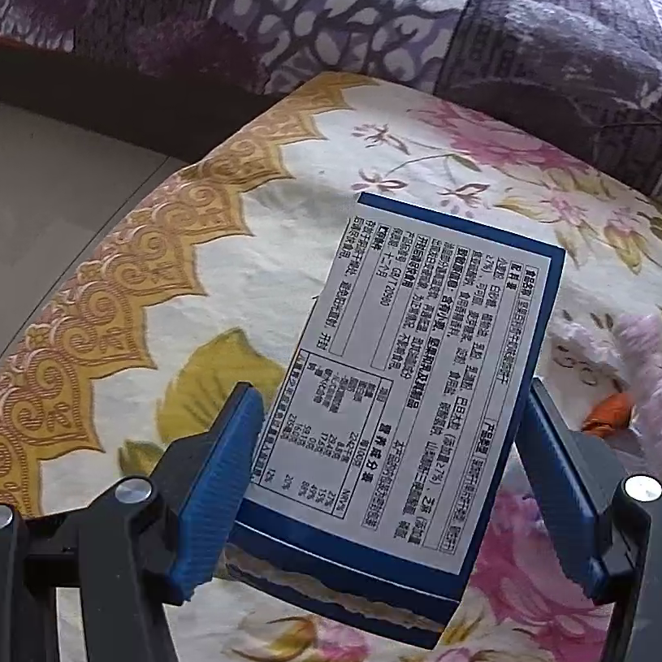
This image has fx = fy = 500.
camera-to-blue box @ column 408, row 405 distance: 109 mm
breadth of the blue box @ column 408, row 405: 54 mm
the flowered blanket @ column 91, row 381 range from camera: 261 mm
